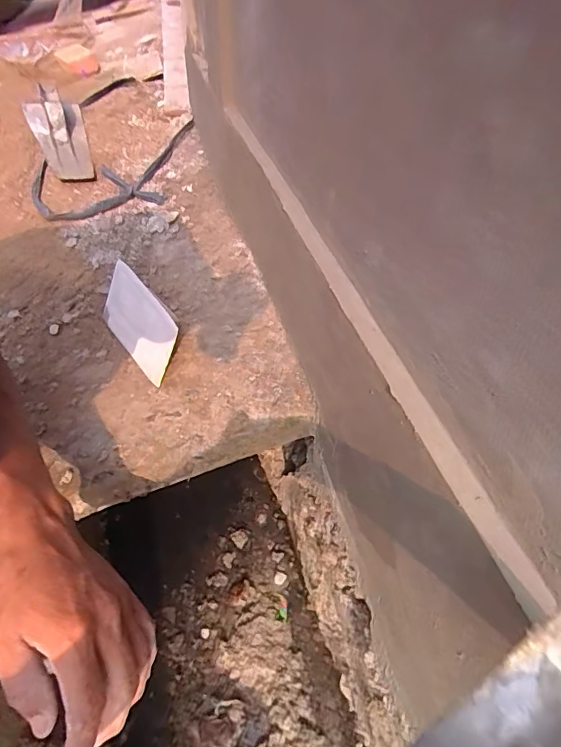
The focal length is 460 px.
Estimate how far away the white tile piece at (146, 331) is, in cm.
54.8
